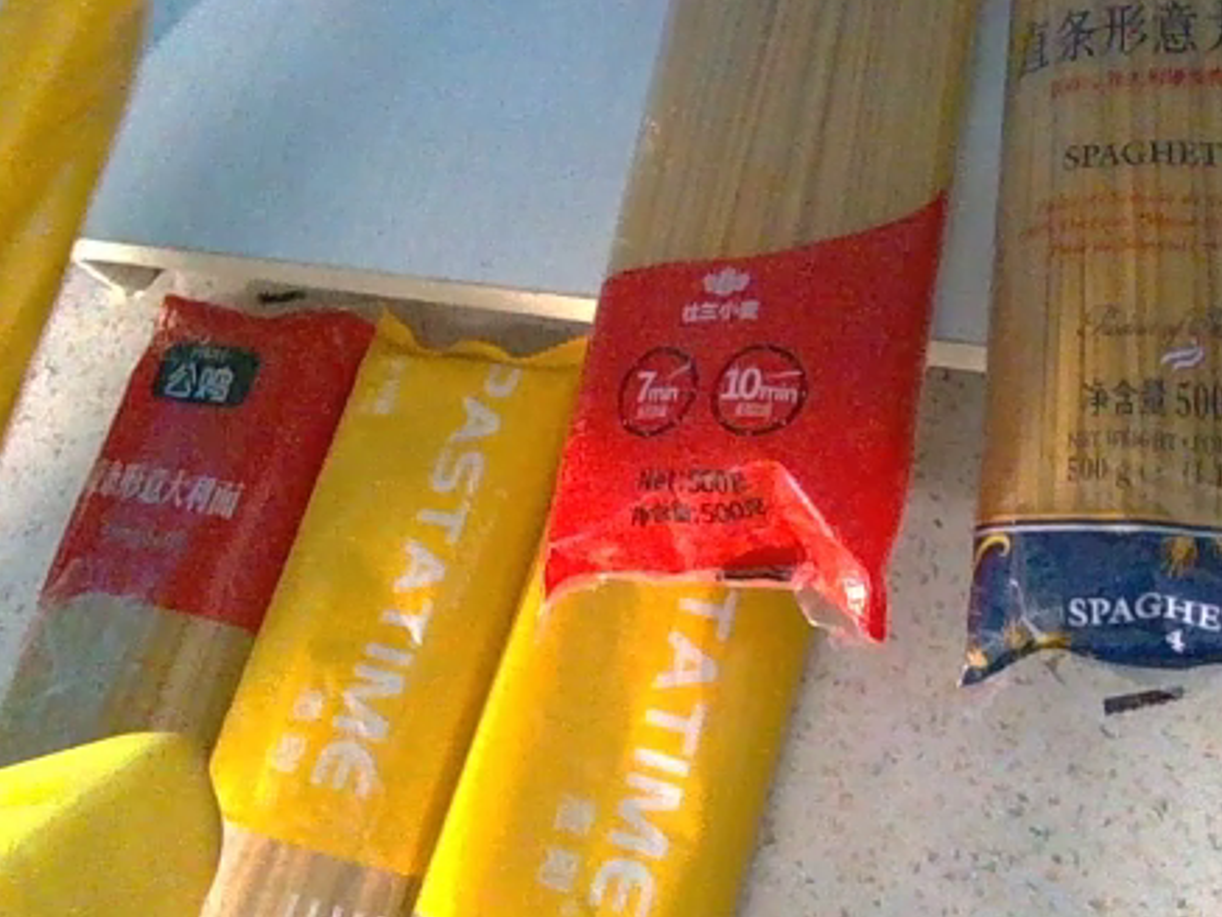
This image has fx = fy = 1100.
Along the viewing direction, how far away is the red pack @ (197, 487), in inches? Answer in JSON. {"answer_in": 13}
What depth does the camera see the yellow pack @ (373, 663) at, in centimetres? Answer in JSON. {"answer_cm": 30}
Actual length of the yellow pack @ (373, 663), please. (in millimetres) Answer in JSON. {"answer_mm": 147}
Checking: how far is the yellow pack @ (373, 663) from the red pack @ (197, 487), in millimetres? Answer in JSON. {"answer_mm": 91}
